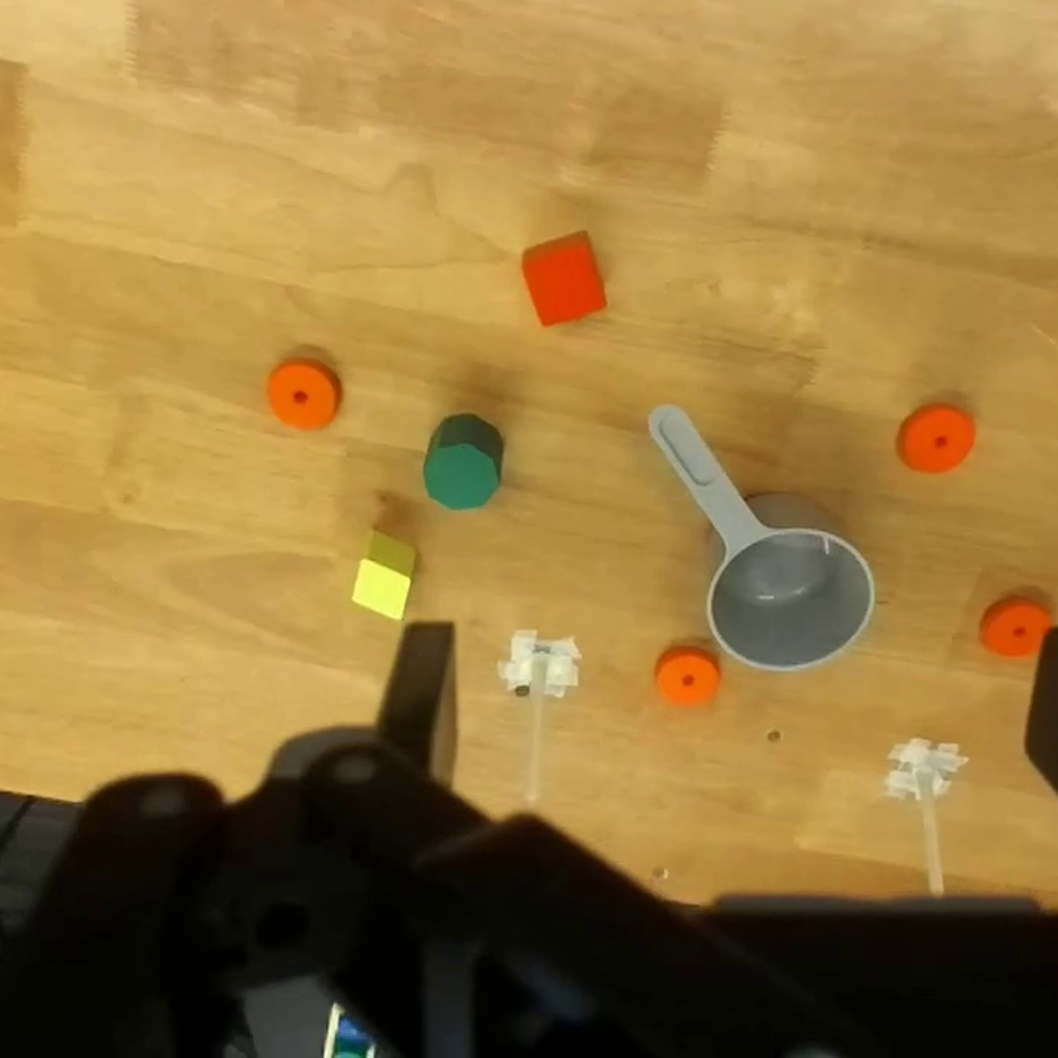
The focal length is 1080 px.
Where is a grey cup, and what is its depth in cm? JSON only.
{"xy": [794, 603], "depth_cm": 61.4}
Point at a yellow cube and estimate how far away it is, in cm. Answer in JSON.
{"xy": [385, 575], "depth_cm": 57.6}
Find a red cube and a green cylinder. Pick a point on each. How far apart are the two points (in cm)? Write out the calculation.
Red cube: pixel (563, 279), depth ~ 50.4 cm
Green cylinder: pixel (465, 465), depth ~ 52.9 cm
Offset in the image plane ~ 9.8 cm
Depth offset = 52.9 - 50.4 = 2.5 cm
Total distance = sqrt(offset in the image plane**2 + depth offset**2) = sqrt(9.8**2 + 2.5**2) = 10.1 cm
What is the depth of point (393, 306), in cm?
54.2
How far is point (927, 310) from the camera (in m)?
0.540
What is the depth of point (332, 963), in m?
0.115
